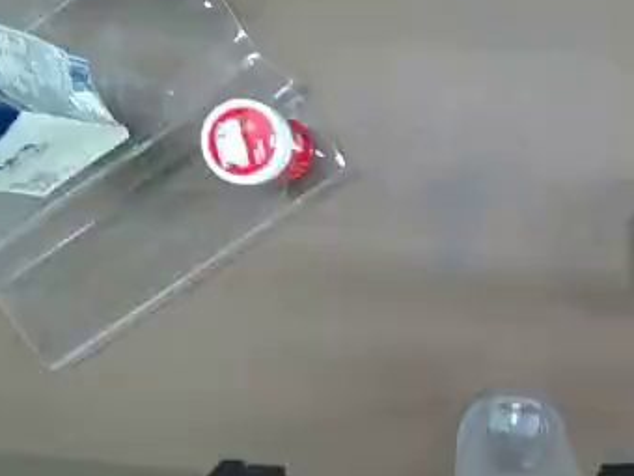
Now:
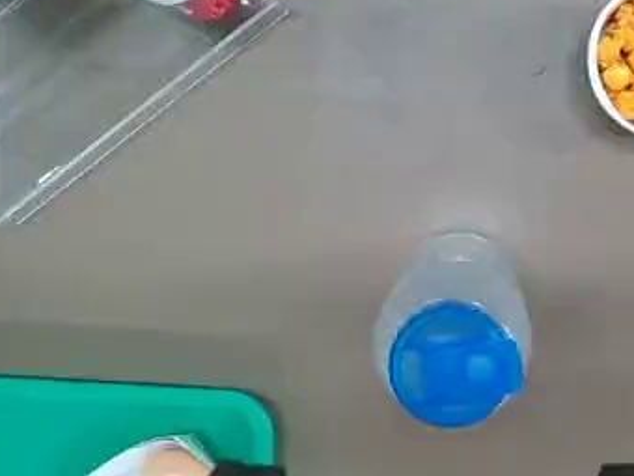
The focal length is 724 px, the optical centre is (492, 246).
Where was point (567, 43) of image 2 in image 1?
[631, 211]
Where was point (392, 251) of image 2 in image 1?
[446, 409]
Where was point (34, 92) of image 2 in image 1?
[102, 238]
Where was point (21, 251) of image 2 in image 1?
[76, 391]
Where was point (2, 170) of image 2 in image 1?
[64, 312]
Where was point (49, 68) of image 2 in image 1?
[119, 215]
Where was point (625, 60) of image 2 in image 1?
out of view
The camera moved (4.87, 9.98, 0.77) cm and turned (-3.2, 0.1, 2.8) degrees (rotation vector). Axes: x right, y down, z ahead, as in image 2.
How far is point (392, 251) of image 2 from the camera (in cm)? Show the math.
In image 1: (446, 409)
Lens distortion: small
Corrected for the turn = (446, 409) rotated by (3.2, -0.1, -2.8) degrees = (452, 369)
Disparity in y = 369 − 251 = 118 px
Pixels from centre = 369 − 246 = 123 px
Depth = (focal length × move down − pixels from centre × move ahead) ÷ disparity = (724 × 9.98 − 123 × 0.77) ÷ 118 = (7225.52 − 94.71) ÷ 118 = 7130.81 ÷ 118 = 60.4 cm
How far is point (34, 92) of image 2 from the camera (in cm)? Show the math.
In image 1: (102, 238)
Lens distortion: small
Corrected for the turn = (102, 238) rotated by (3.2, -0.1, -2.8) degrees = (99, 217)
Disparity in y = 217 − 92 = 125 px
Pixels from centre = 217 − 246 = -29 px
Depth = (focal length × move down − pixels from centre × move ahead) ÷ disparity = (724 × 9.98 − (-29) × 0.77) ÷ 125 = (7225.52 − (-22.33)) ÷ 125 = 7247.85 ÷ 125 = 58.0 cm
